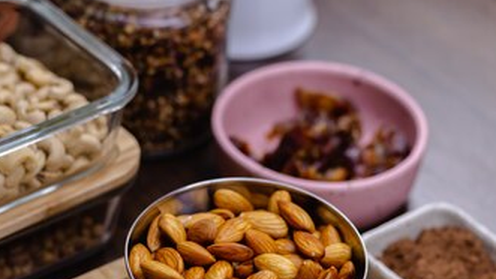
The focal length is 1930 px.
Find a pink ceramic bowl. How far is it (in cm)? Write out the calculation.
Location: (277, 107)
Opposite edges: (218, 98), (421, 161)
Span in the image = √((421 − 218)² + (161 − 98)²) = 213 px
Real span ≈ 13.2 cm
Depth = focal length × real span / span in the image = 1930 × 13.2 / 213 = 119.6 cm
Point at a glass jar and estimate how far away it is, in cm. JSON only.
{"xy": [153, 11], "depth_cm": 114.8}
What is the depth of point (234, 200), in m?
1.047
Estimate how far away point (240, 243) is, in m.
1.022
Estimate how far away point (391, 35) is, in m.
1.314
